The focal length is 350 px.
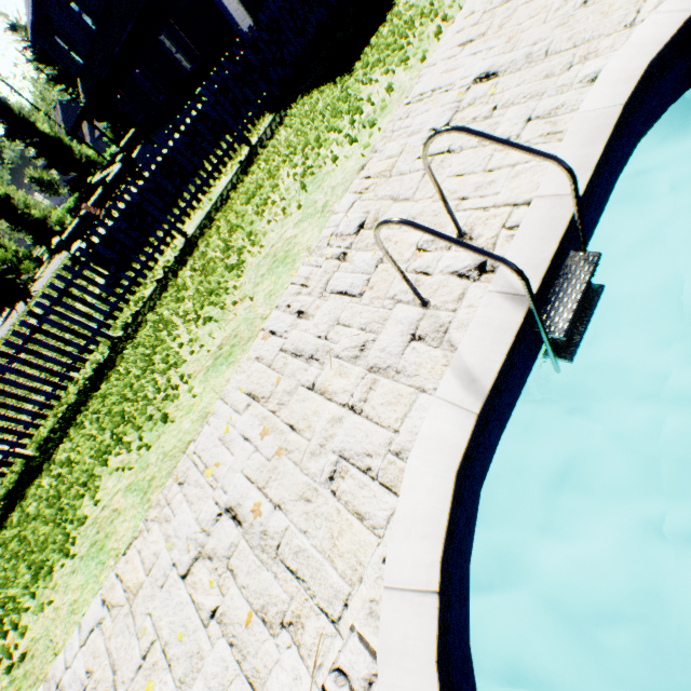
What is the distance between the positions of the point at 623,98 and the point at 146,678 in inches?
220

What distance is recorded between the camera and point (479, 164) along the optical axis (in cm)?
314

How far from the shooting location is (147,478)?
402 centimetres

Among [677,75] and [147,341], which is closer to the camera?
[677,75]

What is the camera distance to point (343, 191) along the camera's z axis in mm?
4504

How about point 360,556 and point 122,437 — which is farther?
point 122,437

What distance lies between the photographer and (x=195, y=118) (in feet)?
23.6

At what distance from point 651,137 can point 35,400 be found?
970 cm

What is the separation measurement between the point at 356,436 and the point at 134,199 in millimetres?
6990

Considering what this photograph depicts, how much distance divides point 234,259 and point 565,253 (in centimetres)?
449

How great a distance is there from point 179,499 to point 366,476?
84.7 inches

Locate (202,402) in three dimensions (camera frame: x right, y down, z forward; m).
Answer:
(-1.70, 0.67, 4.10)

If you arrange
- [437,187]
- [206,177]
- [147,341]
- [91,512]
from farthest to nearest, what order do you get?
[206,177], [147,341], [91,512], [437,187]

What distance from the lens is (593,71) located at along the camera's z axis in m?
2.87

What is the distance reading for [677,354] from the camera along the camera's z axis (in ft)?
12.2

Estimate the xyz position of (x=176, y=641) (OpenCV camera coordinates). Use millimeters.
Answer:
(-1280, 2245, 2617)

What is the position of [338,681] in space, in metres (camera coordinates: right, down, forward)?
(-0.04, 1.82, 1.87)

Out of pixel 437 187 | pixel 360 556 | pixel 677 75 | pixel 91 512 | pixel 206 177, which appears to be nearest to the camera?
pixel 360 556

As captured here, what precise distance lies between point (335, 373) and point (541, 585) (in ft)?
9.97

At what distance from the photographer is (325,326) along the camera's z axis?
3.34 metres

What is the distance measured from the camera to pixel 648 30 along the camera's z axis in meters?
2.68

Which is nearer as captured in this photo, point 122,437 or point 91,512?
point 91,512

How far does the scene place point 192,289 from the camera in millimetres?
5848
